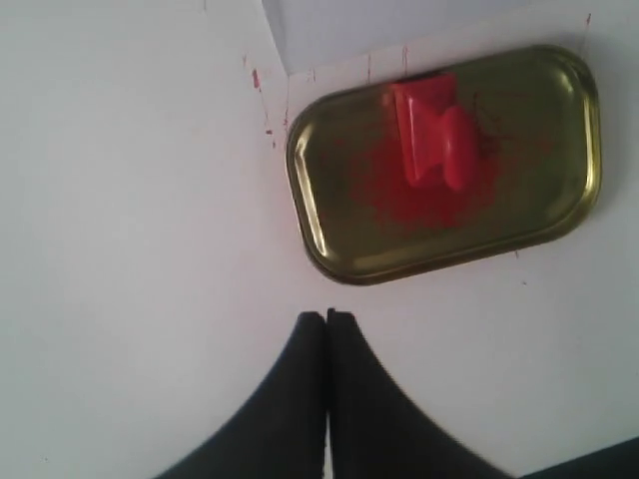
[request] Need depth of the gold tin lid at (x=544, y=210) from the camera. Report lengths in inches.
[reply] 8.8in
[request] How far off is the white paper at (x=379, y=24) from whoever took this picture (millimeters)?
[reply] 201mm
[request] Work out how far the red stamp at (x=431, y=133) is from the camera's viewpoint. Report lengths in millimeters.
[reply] 186mm
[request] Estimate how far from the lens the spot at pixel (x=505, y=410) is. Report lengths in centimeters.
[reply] 24.9cm
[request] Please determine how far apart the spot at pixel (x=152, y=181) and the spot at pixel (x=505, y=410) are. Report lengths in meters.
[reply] 0.203m
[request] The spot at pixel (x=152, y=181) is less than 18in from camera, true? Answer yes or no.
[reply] yes
